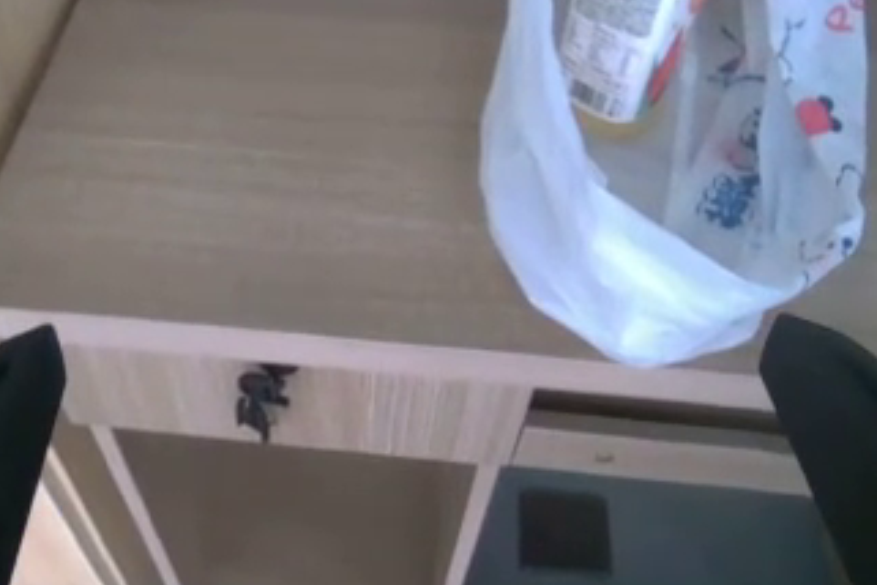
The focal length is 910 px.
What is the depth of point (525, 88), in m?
0.432
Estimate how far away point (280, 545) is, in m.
1.059
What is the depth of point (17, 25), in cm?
57.3
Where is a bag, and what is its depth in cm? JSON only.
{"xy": [607, 225], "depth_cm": 39.3}
